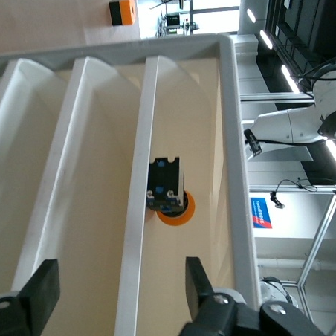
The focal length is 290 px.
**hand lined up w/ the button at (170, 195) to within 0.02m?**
No.

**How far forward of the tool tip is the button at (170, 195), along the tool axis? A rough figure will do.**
Approx. 0.07m.

